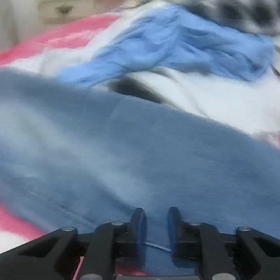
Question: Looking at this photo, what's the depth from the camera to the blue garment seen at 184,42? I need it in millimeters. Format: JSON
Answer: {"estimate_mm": 289}

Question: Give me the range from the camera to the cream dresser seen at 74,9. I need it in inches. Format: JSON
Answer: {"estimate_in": 40.6}

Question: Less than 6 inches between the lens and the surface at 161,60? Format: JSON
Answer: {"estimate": false}

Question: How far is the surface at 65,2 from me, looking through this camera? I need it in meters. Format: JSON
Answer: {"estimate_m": 1.032}

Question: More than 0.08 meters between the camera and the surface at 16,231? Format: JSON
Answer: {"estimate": true}

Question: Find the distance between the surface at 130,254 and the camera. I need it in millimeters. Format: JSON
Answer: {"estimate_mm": 84}

